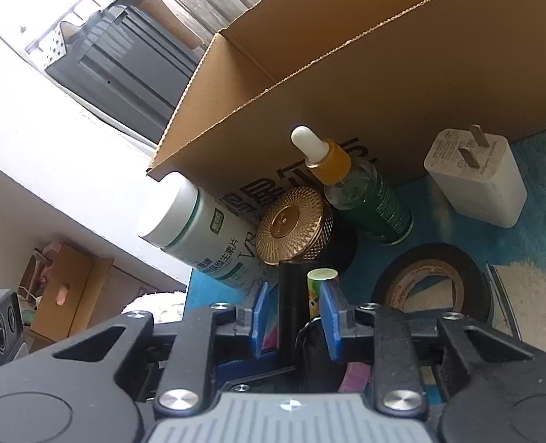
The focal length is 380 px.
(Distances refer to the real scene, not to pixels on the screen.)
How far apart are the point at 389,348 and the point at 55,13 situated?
2.153m

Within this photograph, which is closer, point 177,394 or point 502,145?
point 177,394

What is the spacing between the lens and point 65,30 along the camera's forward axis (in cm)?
94.6

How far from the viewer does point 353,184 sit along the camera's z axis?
0.208 m

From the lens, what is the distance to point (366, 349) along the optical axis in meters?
0.090

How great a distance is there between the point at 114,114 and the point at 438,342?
1247mm

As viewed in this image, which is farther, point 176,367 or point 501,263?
point 501,263

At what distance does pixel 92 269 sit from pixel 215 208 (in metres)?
1.031

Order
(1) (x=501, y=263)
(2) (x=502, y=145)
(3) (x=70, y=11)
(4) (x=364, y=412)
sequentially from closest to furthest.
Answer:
(4) (x=364, y=412) < (2) (x=502, y=145) < (1) (x=501, y=263) < (3) (x=70, y=11)

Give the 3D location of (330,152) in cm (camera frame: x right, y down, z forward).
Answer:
(3.0, -3.7, 19.8)

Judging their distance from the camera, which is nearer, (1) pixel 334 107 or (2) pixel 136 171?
(1) pixel 334 107

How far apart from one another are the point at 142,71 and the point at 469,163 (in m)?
1.271

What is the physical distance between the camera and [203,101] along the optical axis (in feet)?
1.208

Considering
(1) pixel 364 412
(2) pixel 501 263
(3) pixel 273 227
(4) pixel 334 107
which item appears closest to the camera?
(1) pixel 364 412

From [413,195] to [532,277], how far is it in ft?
0.348

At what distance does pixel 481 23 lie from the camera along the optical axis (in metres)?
0.151

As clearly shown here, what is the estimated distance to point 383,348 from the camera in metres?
0.076

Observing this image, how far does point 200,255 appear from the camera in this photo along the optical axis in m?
0.261

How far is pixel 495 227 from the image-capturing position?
0.201 meters

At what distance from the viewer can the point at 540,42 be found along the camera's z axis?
5.92 inches

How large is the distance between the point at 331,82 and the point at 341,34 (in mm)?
231

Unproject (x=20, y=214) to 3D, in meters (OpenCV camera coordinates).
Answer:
(-0.838, -0.011, 1.056)

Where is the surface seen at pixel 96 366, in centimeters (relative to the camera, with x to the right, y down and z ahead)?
(-3.6, 2.9, 6.7)
